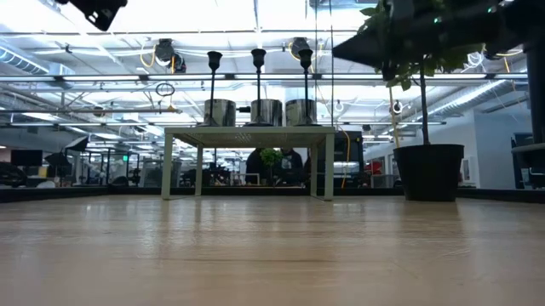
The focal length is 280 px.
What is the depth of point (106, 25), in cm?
45.2
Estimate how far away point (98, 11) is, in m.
0.444
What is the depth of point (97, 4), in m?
0.377
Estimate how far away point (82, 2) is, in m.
0.374
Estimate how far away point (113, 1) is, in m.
0.367
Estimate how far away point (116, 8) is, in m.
0.453
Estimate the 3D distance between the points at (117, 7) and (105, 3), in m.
0.094
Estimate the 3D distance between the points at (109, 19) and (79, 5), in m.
0.073
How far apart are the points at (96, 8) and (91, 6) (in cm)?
6.9
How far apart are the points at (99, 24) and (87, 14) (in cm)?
1.9
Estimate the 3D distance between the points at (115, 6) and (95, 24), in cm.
4.5
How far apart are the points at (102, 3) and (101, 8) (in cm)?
8.1
